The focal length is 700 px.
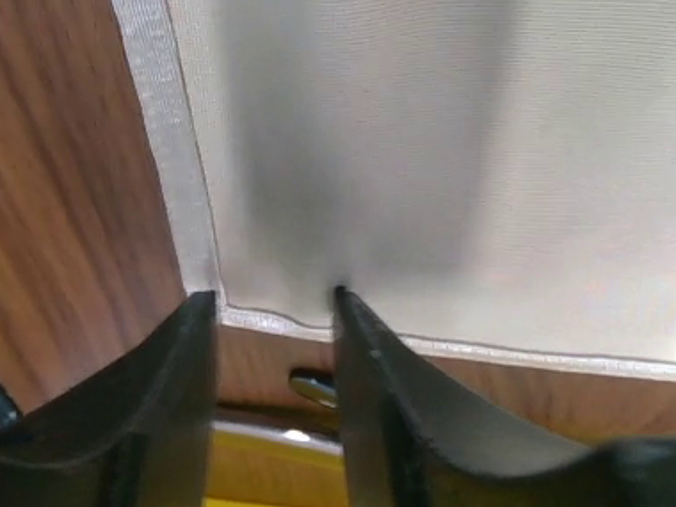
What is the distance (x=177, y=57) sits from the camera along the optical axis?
4.38 inches

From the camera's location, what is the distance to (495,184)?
0.13m

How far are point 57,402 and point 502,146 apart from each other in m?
0.08

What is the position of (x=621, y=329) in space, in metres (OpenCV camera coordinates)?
(0.061, 0.016, 0.156)

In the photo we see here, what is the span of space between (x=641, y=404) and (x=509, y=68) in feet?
0.35

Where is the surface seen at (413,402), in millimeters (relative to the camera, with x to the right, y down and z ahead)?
(9, 18, 87)

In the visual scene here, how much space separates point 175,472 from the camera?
84 mm

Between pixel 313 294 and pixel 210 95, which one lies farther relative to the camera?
pixel 313 294

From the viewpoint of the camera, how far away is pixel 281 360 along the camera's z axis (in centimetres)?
18.3

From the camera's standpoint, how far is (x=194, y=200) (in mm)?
138

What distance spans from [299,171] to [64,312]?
85 mm

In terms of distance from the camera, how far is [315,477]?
0.786 ft

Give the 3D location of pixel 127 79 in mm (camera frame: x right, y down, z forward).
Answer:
(-36, -30, 116)

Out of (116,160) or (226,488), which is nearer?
(116,160)

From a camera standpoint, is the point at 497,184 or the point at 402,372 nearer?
the point at 402,372

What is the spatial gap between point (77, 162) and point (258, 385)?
8.8 centimetres

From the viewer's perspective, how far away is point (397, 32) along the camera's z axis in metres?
0.10

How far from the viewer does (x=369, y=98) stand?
11.4 cm

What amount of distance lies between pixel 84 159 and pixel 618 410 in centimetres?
14.1

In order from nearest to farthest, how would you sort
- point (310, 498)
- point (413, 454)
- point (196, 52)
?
point (413, 454) → point (196, 52) → point (310, 498)

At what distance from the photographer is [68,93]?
11.9 cm

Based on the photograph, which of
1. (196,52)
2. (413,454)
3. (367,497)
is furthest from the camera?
(196,52)

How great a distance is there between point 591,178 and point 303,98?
51 millimetres
